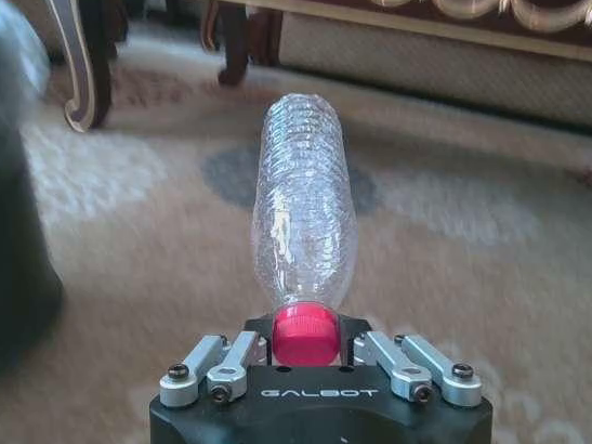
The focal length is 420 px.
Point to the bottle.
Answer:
(304, 217)

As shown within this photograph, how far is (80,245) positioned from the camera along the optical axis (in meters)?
0.565

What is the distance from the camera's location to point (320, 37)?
5.902 ft

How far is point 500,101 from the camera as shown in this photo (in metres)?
1.688

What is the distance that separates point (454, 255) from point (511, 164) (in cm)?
63.8

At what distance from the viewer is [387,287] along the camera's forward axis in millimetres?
583

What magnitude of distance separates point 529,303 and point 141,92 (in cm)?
117.1

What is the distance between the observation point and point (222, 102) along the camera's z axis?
1319mm

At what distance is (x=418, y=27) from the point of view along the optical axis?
0.650m

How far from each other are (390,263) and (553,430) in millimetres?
288

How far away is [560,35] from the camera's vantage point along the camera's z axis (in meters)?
0.594

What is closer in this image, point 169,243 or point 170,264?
point 170,264

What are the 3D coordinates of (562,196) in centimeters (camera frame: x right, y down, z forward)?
(62.5, -5.9, 100.9)

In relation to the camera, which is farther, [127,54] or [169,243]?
[127,54]

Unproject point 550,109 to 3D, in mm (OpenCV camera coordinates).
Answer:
(971, -428, 1647)

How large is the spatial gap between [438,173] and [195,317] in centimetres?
74.9

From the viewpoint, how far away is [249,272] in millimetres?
567

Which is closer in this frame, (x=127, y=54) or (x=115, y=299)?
(x=115, y=299)
